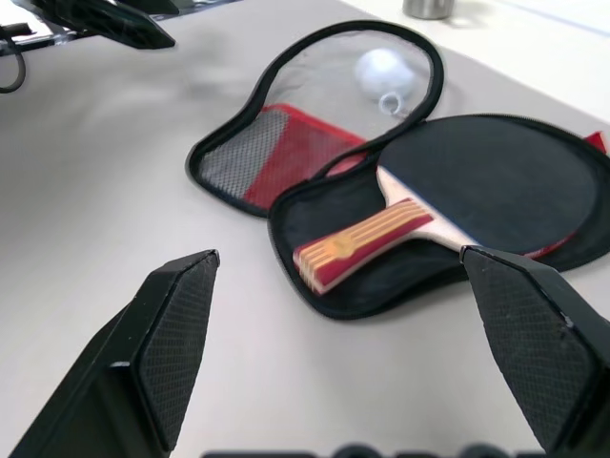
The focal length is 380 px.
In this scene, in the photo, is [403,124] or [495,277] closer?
[495,277]

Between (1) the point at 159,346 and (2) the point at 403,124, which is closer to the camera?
(1) the point at 159,346

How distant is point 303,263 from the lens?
207 mm

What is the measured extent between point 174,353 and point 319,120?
283 mm

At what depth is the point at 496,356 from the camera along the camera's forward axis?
3.45 inches

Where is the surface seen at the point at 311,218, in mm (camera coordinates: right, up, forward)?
(8, 7, 249)

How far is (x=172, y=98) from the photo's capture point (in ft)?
1.253

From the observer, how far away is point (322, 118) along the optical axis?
13.24 inches

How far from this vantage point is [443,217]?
0.228 metres

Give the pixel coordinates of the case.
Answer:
[315, 163]

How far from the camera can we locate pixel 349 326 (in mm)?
203

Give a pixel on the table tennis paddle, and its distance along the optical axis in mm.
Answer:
[448,196], 244 mm

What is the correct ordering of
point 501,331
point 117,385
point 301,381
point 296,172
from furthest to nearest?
point 296,172
point 301,381
point 501,331
point 117,385

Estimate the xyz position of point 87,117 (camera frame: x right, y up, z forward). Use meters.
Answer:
(-0.211, 0.109, 0.370)

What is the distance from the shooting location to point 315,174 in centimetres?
28.7

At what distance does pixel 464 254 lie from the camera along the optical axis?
0.108 metres

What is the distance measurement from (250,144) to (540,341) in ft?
0.902

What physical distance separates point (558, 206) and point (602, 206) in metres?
0.029

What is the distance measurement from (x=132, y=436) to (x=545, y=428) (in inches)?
2.91
